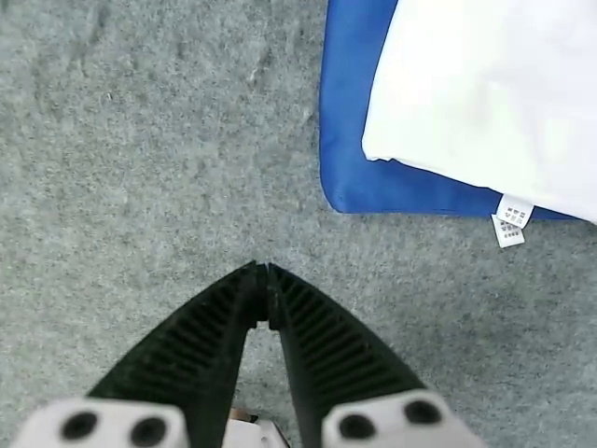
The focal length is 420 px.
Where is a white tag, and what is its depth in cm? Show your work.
Position in the image: (515, 210)
Endpoints: (498, 204), (529, 217)
Apparent size = √((529 − 498)² + (217 − 204)²) = 34 px
Real size ≈ 1.5 cm
Depth = focal length × real size / apparent size = 420 × 1.5 / 34 = 18.5 cm
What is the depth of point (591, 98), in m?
0.191
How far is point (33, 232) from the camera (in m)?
0.251
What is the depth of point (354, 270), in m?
0.256
